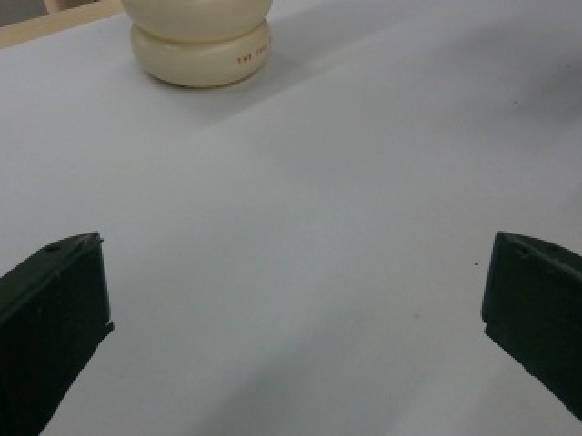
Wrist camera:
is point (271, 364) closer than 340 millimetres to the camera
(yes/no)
Yes
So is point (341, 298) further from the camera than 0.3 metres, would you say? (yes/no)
No
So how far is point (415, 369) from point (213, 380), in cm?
~8.0 centimetres
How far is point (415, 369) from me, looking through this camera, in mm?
~160 millimetres
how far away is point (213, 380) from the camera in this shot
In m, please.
~0.151 metres
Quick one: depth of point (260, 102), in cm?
~27.5 centimetres
